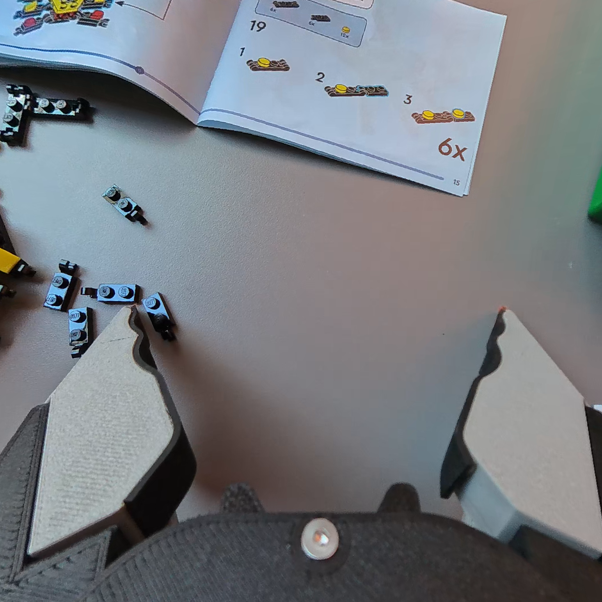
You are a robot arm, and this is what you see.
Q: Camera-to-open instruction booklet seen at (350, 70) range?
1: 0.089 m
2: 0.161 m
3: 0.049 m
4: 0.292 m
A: 2: 0.161 m
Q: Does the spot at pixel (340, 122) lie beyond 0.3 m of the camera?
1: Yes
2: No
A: 2: No
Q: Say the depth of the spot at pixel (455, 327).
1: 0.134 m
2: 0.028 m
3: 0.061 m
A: 1: 0.134 m
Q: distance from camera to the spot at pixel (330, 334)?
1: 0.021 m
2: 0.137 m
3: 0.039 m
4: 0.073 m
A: 2: 0.137 m
